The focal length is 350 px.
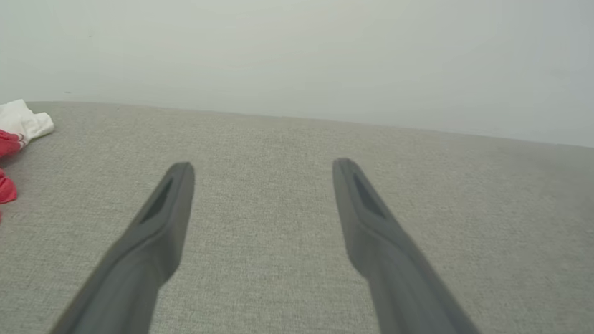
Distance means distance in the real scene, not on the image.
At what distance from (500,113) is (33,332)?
2.533ft

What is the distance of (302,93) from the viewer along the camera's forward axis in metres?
0.66

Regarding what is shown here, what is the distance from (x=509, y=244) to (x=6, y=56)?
32.89 inches

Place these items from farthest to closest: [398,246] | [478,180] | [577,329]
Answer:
[478,180], [577,329], [398,246]

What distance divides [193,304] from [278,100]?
0.49 meters

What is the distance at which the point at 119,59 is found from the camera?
620 mm

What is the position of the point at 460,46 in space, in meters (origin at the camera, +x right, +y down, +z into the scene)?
(0.289, -0.215, 0.621)

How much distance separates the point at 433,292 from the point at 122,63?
2.267 ft

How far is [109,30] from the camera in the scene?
1.937 feet

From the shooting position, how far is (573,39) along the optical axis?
620 millimetres

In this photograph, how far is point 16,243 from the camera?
0.25m

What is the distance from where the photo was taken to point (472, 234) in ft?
1.03

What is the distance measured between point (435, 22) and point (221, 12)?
368 mm

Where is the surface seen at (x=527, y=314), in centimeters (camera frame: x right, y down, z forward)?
(15.9, 10.2, 25.2)

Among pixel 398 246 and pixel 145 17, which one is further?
pixel 145 17

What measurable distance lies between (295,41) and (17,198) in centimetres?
47.0

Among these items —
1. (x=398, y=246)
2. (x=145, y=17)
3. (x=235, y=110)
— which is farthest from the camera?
(x=235, y=110)

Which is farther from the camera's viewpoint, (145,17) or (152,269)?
(145,17)

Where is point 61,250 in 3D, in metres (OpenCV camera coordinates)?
(-0.171, 0.061, 0.248)

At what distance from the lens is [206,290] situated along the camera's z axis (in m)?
0.23

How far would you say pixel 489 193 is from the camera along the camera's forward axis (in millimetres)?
367

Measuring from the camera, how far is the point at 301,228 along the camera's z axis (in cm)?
29.3

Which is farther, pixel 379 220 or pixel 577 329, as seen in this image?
pixel 577 329
